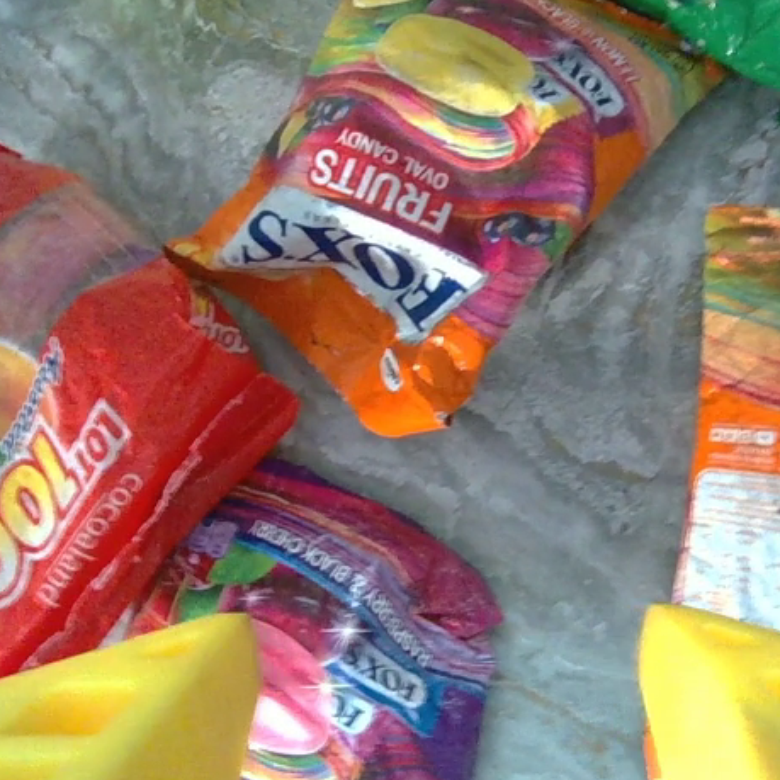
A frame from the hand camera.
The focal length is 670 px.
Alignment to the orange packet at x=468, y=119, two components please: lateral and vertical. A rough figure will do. right 1cm; up 6cm
